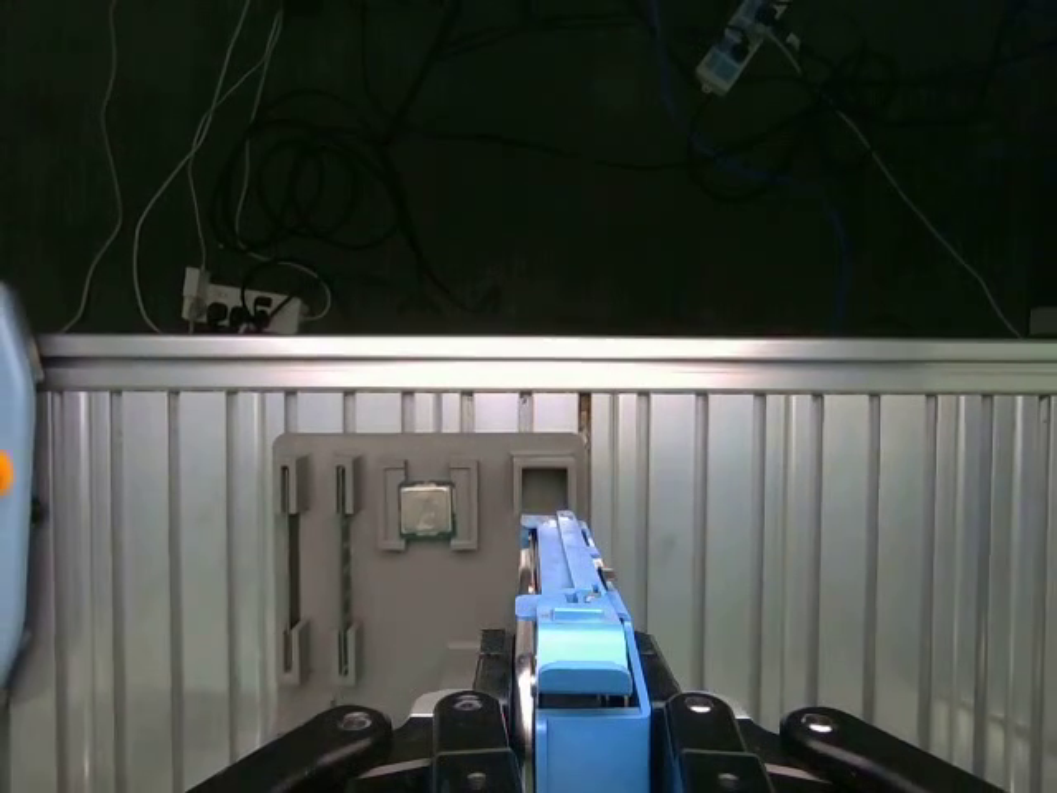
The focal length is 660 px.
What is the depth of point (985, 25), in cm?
126.5
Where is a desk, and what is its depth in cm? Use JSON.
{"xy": [824, 498], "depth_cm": 44.5}
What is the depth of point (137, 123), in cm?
124.2
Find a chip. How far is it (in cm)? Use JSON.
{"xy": [425, 511], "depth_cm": 42.1}
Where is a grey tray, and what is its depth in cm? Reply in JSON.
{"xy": [331, 461], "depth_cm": 42.6}
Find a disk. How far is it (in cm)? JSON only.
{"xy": [567, 579], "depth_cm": 16.3}
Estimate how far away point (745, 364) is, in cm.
44.3
